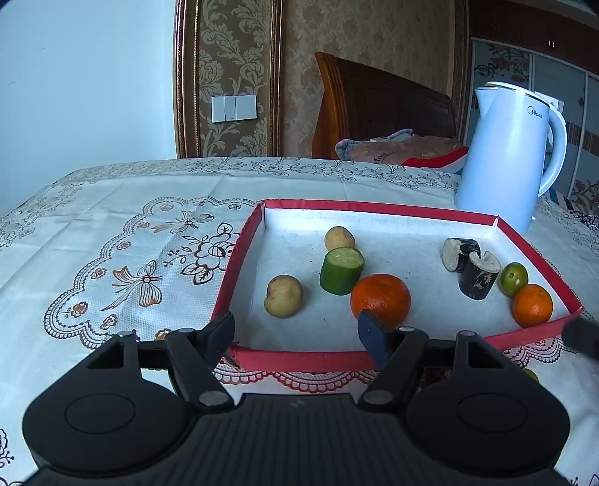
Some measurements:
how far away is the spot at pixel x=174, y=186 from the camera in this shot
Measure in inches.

17.2 inches

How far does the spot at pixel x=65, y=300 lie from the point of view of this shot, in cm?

19.5 centimetres

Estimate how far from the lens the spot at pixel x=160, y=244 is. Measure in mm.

283 millimetres

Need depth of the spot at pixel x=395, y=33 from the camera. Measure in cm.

130.0 centimetres

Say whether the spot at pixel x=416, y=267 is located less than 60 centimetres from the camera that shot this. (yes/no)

yes

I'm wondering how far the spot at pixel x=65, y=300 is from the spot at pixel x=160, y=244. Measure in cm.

12.4 centimetres

